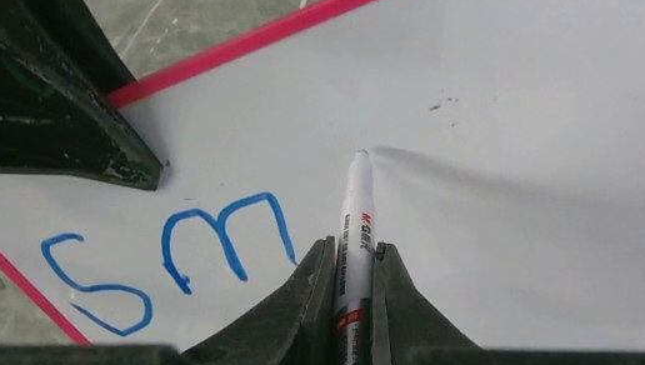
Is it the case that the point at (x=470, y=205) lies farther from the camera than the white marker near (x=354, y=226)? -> yes
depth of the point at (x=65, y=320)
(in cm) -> 26.2 centimetres
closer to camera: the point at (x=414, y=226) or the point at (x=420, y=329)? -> the point at (x=420, y=329)
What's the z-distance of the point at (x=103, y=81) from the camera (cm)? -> 19.6 centimetres
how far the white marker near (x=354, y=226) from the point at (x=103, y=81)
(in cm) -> 11.0 centimetres
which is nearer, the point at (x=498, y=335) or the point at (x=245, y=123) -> the point at (x=245, y=123)
